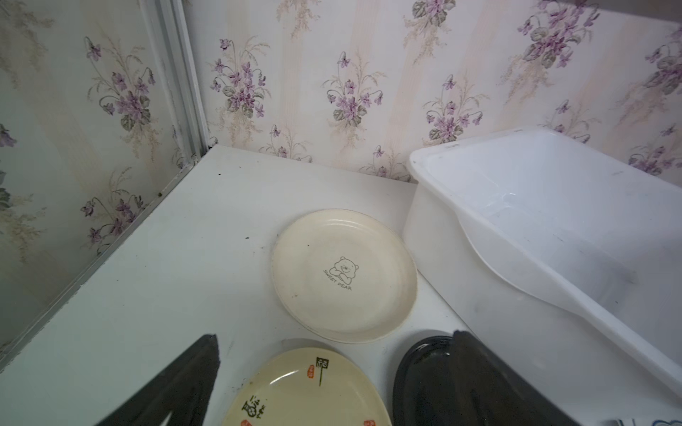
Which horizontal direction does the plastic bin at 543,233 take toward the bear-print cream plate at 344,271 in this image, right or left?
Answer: Left.
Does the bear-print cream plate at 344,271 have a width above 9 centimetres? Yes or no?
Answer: Yes.
